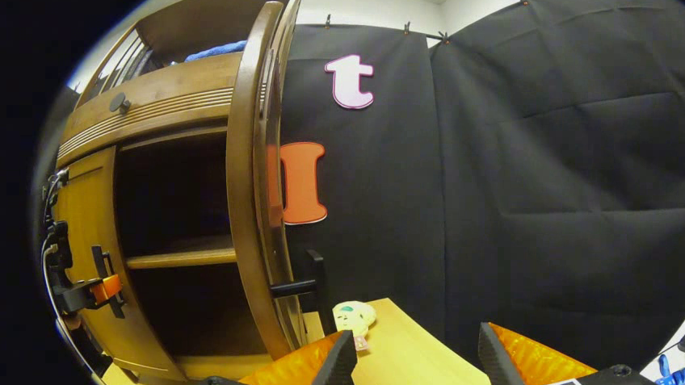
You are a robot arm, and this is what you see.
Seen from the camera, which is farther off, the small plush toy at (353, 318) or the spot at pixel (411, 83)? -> spot at pixel (411, 83)
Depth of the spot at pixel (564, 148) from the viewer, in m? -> 0.545
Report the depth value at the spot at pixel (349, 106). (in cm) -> 100.5
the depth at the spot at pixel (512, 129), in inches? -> 29.0
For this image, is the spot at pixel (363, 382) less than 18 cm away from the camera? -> no
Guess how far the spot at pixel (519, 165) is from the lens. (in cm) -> 70.5
